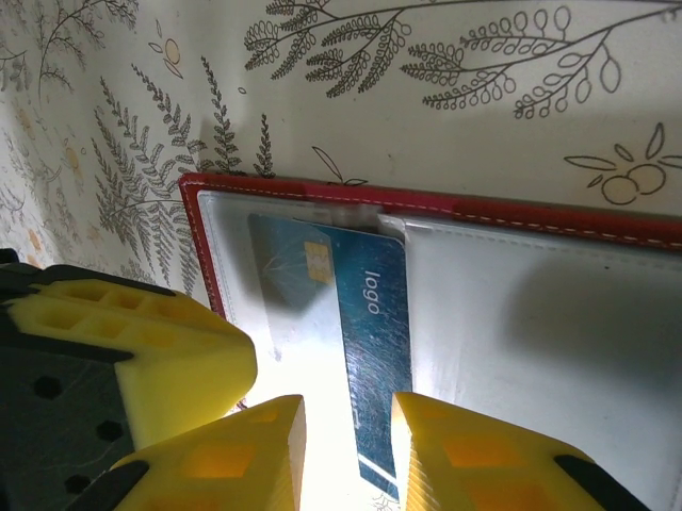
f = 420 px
1. Less than 17 cm from the camera: is that where the blue card at <373, 320> is? (Y/N)
Y
2. Less than 6.1 cm from the camera: is that where the spot at pixel <626, 460> is? (Y/N)
N
3. Less than 9 cm from the camera: is that where the spot at pixel <328, 376> is? (Y/N)
N
4. Less than 10 cm from the camera: is that where the spot at pixel <632, 248> is? (Y/N)
Y
5. Less than 14 cm from the camera: is that where the spot at pixel <666, 432> is? (Y/N)
Y
6. Less than 5 cm from the camera: is that where the spot at pixel <453, 258> is? (Y/N)
N
